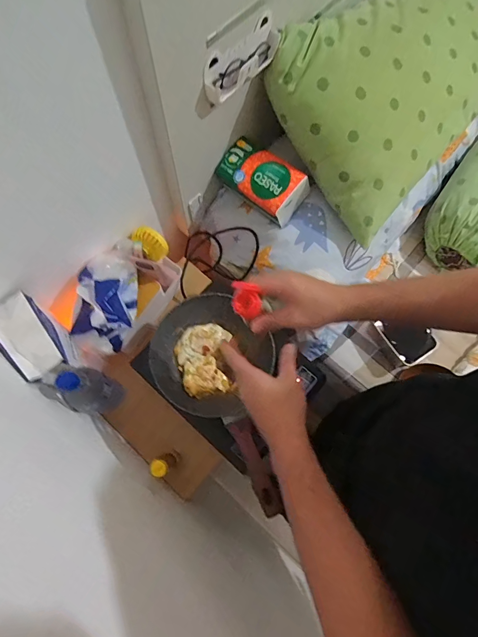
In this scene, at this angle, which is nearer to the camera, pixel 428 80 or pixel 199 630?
pixel 199 630

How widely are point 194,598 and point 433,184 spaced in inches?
39.24

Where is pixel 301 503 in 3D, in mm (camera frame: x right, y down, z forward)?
(68, 199, 391)

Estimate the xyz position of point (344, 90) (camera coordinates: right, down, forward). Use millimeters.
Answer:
(192, -413, 660)

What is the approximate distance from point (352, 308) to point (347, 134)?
0.41 meters

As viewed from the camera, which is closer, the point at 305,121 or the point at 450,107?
the point at 305,121

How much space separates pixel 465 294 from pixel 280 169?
0.48m

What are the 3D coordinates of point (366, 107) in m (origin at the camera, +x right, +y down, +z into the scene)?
(0.238, -0.393, 0.678)

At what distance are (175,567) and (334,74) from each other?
32.14 inches

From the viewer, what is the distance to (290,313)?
0.47 metres

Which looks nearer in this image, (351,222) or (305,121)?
(305,121)

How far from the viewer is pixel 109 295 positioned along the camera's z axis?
0.70 meters

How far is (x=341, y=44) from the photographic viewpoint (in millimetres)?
652

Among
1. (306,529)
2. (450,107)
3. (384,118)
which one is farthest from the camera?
(450,107)

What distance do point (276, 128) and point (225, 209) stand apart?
22.6 cm

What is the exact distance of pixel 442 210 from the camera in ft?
2.87

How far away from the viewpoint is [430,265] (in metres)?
0.91

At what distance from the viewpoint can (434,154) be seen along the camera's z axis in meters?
0.77

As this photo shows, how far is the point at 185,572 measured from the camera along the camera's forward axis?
0.47m

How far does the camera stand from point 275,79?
68.0cm

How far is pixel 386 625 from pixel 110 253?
2.357ft

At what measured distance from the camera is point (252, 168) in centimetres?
78.1

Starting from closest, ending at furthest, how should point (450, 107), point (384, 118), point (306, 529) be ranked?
point (306, 529) → point (384, 118) → point (450, 107)
